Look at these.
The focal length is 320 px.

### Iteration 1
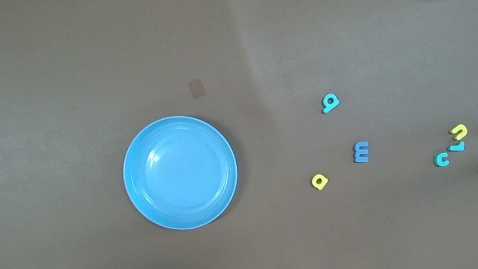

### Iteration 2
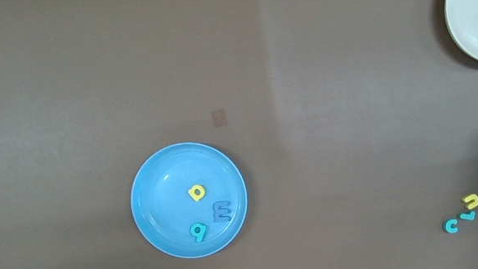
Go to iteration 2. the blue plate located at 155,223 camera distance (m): 0.56
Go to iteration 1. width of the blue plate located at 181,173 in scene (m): 0.20
